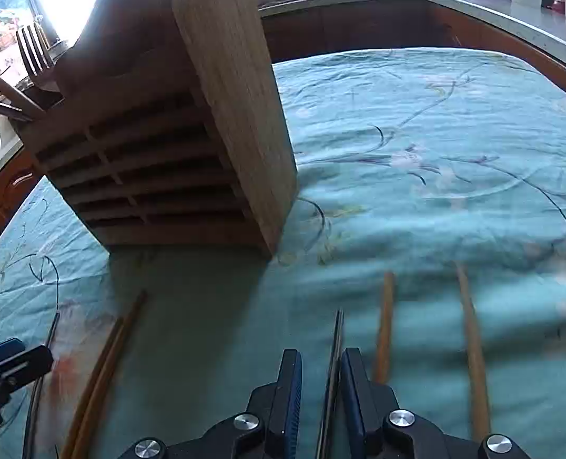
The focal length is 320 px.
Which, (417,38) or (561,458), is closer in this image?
(561,458)

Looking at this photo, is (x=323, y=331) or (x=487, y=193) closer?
(x=323, y=331)

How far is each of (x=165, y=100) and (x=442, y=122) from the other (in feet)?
0.672

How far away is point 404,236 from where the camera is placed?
155mm

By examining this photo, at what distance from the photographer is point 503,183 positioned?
163 millimetres

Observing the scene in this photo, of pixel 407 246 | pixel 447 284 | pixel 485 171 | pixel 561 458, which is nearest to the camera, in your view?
pixel 561 458

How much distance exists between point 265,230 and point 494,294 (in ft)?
0.373

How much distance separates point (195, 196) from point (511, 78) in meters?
0.365

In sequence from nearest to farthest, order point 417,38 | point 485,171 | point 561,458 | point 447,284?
point 561,458 → point 447,284 → point 485,171 → point 417,38

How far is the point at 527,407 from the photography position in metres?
0.081

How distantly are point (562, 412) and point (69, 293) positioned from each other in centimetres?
29.8

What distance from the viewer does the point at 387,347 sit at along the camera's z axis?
117mm

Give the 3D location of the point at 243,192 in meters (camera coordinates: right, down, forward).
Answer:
(-0.017, -0.017, 0.144)

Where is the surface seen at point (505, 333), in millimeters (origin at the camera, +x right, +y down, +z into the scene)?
(91, 40, 105)

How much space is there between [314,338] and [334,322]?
1.1cm

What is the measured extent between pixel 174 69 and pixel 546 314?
179 mm

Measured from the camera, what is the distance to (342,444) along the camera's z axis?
97 millimetres

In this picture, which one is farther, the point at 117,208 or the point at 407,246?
the point at 117,208

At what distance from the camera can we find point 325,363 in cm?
12.1

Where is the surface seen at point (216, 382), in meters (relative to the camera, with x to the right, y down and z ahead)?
(-0.030, 0.065, 0.128)

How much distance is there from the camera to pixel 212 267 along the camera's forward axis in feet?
0.582

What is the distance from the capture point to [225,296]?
0.160 metres

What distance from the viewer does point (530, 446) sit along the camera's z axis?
7.1 cm
